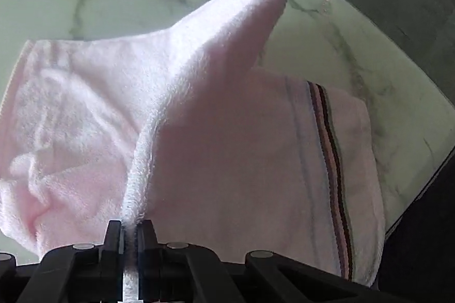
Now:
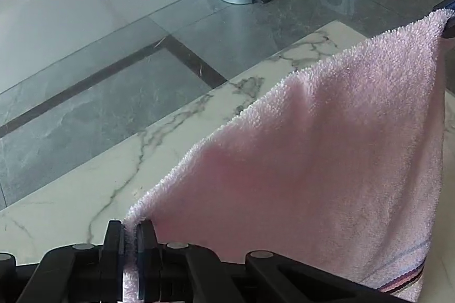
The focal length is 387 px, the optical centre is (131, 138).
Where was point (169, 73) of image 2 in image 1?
out of view
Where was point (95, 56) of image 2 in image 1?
out of view
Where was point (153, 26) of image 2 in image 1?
out of view
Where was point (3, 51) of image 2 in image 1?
out of view
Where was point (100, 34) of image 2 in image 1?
out of view
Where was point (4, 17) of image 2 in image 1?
out of view
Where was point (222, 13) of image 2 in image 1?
out of view
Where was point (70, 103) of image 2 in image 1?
out of view
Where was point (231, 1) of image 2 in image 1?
out of view
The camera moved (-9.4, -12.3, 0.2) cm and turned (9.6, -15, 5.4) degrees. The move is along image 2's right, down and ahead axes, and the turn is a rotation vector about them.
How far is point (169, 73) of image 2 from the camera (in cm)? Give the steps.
In image 1: out of view, so can't triangulate
Estimated depth: about 129.8 cm
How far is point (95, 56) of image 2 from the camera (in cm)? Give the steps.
In image 1: out of view, so can't triangulate
Estimated depth: about 147.8 cm
